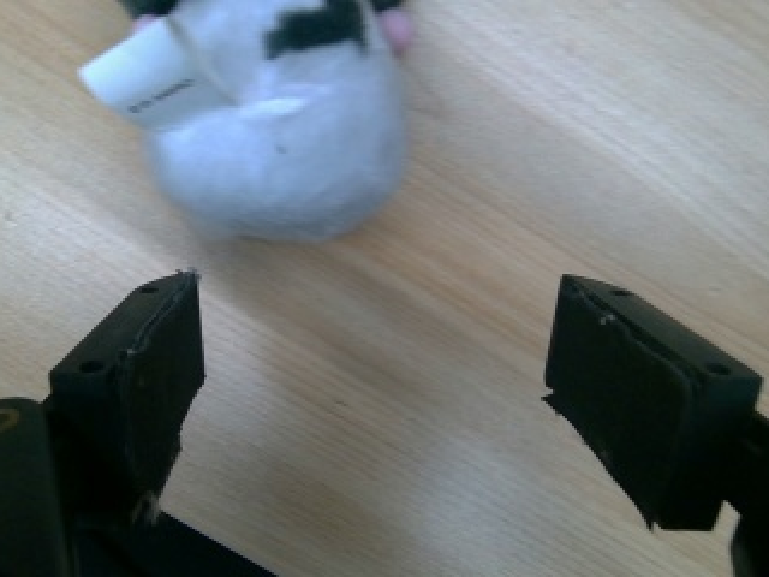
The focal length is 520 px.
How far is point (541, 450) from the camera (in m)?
0.144
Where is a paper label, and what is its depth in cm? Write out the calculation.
Pixel: (157, 78)
Opposite edges: (125, 41), (177, 122)
Size in pixels = √((177 − 125)² + (122 − 41)²) = 96 px
Real size ≈ 1.4 cm
Depth = focal length × real size / size in pixels = 520 × 1.4 / 96 = 7.6 cm
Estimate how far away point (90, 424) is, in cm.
6.7
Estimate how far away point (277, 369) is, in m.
0.144
